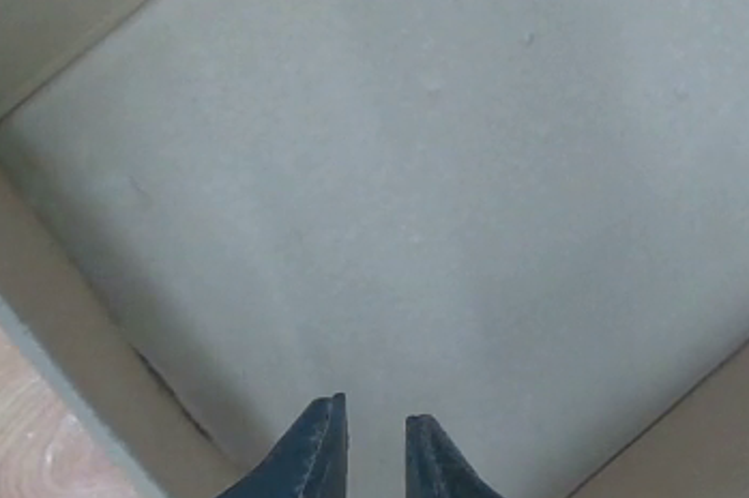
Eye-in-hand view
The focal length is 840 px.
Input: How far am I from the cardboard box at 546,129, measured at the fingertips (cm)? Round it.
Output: 12 centimeters
